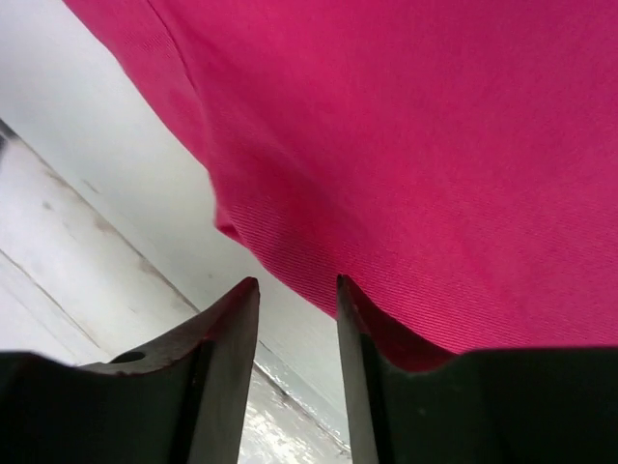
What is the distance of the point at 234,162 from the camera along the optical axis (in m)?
0.178

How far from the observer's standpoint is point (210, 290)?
247 mm

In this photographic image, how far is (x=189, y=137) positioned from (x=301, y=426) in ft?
0.648

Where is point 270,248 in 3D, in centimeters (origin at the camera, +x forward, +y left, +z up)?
(18.3, 1.9, -0.7)

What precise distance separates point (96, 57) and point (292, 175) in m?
0.145

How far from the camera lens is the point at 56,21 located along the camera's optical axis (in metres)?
0.224

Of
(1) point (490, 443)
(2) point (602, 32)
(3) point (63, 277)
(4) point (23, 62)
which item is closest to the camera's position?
(1) point (490, 443)

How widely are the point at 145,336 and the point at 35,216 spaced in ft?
0.394

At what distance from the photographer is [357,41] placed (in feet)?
0.535

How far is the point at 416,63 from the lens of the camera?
161 mm

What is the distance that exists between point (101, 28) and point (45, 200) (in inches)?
5.25

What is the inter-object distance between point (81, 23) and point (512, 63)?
230 mm

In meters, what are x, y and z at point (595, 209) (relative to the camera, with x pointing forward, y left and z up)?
(0.160, -0.121, 0.011)

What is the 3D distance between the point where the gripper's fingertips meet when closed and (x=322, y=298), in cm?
4.3

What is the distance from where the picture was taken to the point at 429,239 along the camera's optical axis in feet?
0.596

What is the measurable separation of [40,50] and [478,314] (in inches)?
11.65

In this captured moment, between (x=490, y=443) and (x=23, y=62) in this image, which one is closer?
(x=490, y=443)

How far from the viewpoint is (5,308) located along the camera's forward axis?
0.323 m

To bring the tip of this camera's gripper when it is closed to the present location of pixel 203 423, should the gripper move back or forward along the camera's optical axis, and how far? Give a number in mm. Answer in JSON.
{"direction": "back", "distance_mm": 76}

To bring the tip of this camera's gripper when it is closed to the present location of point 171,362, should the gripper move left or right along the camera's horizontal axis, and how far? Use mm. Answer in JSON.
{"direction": "left", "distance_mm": 20}

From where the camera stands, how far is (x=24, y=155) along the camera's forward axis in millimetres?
264

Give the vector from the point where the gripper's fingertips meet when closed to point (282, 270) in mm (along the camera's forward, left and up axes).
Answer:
(36, 9, 2)

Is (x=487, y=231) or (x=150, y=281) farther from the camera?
(x=150, y=281)

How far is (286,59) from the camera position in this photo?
17.4cm

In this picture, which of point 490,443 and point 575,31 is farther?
point 575,31

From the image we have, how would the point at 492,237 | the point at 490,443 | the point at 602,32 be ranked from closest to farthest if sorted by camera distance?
the point at 490,443
the point at 602,32
the point at 492,237

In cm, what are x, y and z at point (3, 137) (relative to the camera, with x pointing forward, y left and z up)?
(26.5, 21.6, 6.8)
